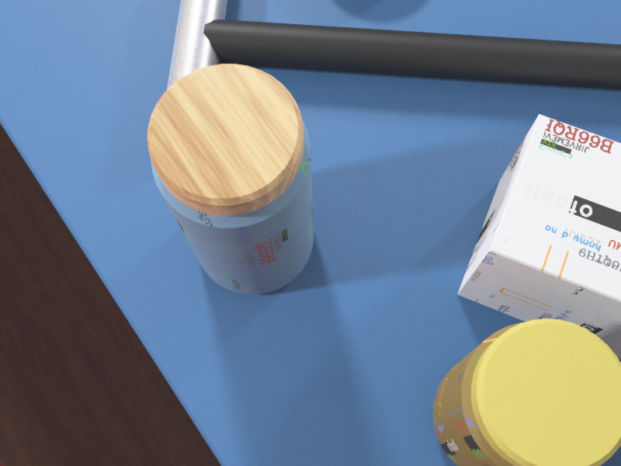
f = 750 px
Is the jar near (532, 399) further away from the camera than the spot at (409, 342)? no
how far away is the spot at (608, 288) from the camera in this shot Close to 32 centimetres.
Does the spot at (557, 235) fall at a range of less than 50 centimetres from the camera? yes
Who's closer to the camera, the spot at (533, 308) or the spot at (618, 29)? The spot at (533, 308), it seems.
What's the depth to the spot at (456, 75)? Somewhere near 42 centimetres.
Estimate how far from the lens the spot at (240, 261) is. Looks like 33 centimetres.
I'm wondering how far the jar near (532, 399) is from the spot at (456, 75). They're about 21 centimetres apart.
